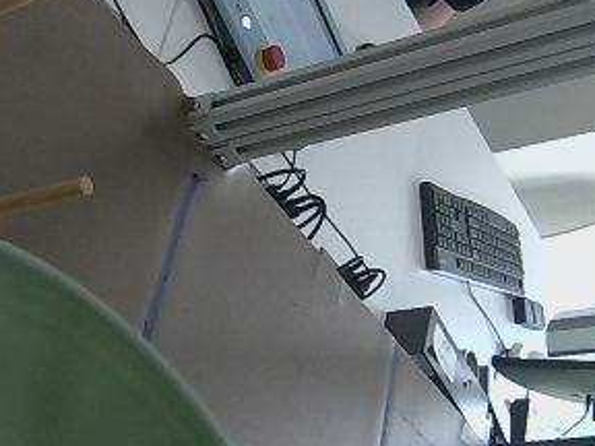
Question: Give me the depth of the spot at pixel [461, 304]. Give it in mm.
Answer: Around 1597 mm

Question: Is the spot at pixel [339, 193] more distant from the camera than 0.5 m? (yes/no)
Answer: Yes

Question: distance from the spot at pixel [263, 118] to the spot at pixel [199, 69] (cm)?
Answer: Around 27.2 cm

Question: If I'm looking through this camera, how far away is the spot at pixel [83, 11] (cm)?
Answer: Around 73.1 cm

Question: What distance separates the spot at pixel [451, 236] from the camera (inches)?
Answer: Around 61.9 in

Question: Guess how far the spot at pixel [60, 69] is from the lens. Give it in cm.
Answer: Around 69.6 cm

